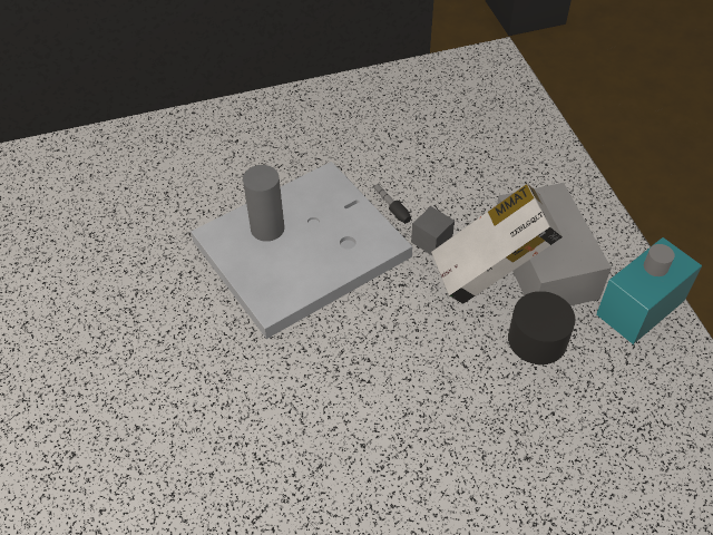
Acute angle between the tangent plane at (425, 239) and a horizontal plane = 89°
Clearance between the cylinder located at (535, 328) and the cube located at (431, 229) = 9.7 cm
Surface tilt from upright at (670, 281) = 88°
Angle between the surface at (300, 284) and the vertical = 90°
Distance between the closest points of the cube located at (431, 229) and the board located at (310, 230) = 1.0 cm
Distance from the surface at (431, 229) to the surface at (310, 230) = 11.1 cm
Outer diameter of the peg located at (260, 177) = 3.1 cm
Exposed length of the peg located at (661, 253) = 1.8 cm
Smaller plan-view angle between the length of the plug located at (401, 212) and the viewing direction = 33°
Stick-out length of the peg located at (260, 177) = 6.7 cm
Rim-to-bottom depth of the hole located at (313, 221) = 0.3 cm
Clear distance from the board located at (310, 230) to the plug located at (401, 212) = 1.4 cm
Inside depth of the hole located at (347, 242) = 0.5 cm
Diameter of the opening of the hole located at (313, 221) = 1.1 cm
